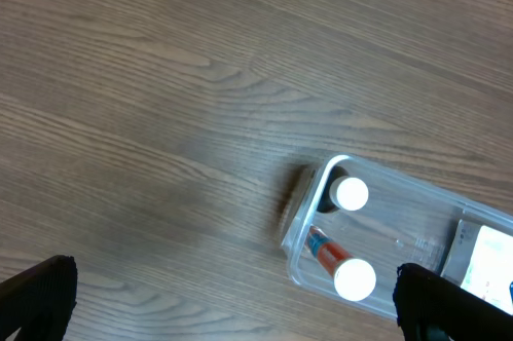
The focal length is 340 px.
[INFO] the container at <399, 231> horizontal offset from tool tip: Right 0.208 m
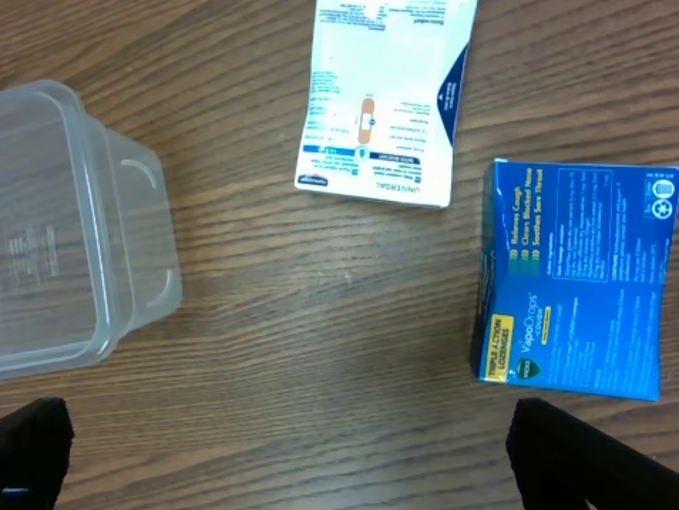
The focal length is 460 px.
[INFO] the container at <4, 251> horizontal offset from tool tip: Left 0.205 m
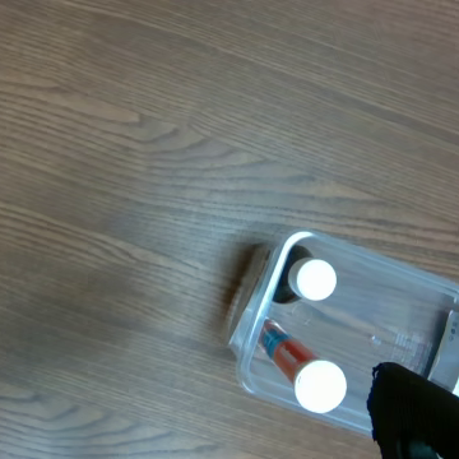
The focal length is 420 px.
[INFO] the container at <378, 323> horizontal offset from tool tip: Right 0.211 m
